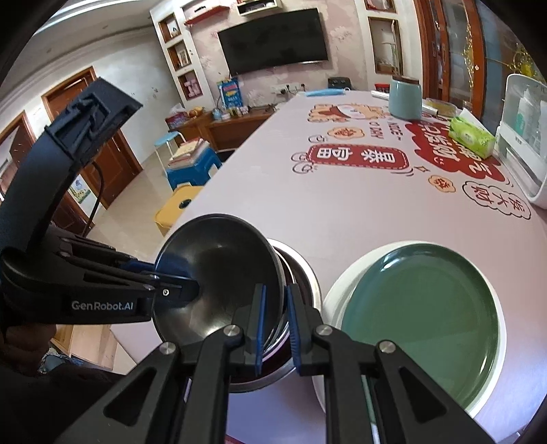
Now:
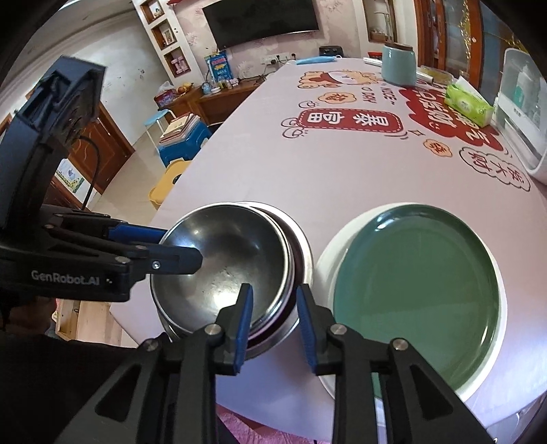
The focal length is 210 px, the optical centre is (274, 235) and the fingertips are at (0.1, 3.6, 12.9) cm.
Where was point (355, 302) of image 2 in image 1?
[361, 336]
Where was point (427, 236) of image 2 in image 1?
[431, 274]
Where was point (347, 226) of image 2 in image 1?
[354, 264]
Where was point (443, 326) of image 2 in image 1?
[444, 357]
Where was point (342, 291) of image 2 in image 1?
[349, 325]
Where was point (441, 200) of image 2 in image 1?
[444, 236]
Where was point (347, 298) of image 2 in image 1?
[353, 330]
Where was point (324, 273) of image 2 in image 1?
[331, 308]
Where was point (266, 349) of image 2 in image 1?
[271, 382]
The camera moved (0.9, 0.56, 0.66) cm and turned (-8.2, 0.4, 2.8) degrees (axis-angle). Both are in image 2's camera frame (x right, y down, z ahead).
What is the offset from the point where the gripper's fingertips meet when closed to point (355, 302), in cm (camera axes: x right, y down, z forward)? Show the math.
In image 1: (361, 336)
Lens distortion: too large to triangulate
Depth ≈ 15.3 cm
Right of the camera ≈ 6.5 cm
Down from the camera ≈ 5.4 cm
Offset = (right, down, depth) − fingertips = (6.5, 5.4, 15.3) − (0.1, 3.6, 12.9) = (6.4, 1.8, 2.4) cm
Between the fingers? no
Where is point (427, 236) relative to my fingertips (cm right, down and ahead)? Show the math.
In image 1: (431, 274)
Lens distortion: too large to triangulate
Depth ≈ 16.0 cm
Right of the camera ≈ 14.6 cm
Down from the camera ≈ 0.2 cm
Offset = (right, down, depth) − fingertips = (14.6, 0.2, 16.0) − (0.1, 3.6, 12.9) = (14.5, -3.4, 3.1) cm
Between the fingers? no
